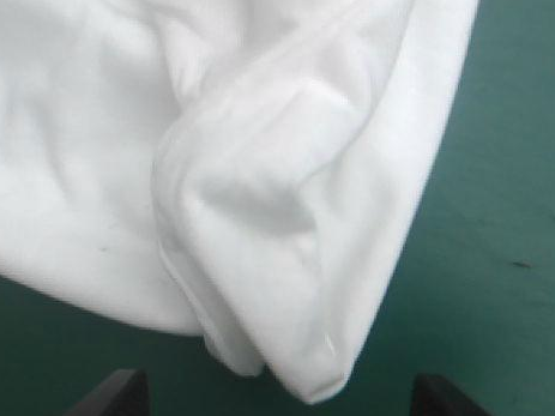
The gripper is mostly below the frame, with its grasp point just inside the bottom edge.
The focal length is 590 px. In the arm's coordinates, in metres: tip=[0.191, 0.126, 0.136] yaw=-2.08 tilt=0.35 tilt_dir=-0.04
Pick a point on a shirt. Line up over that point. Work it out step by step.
Shirt: at (299, 299)
Going straight down, the gripper lands at: (296, 377)
Gap right in the image ~ 0.001 m
Gap up in the image ~ 0.021 m
Image right, in the arm's axes = (cos(yaw), sin(yaw)) = (cos(-2.08), sin(-2.08)) = (-0.487, -0.873)
Image up, in the arm's axes = (-sin(yaw), cos(yaw)) = (0.873, -0.487)
Move = gap right * image right + gap up * image up = 0.001 * (-0.487, -0.873) + 0.021 * (0.873, -0.487) = (0.018, -0.011) m
Target = tip + move = (0.191, 0.126) + (0.018, -0.011) = (0.209, 0.115) m
Length of the move = sqrt(0.018**2 + (-0.011)**2) = 0.021 m
Lined up already (within 0.02 m)? 0.021 >= 0.02, so no
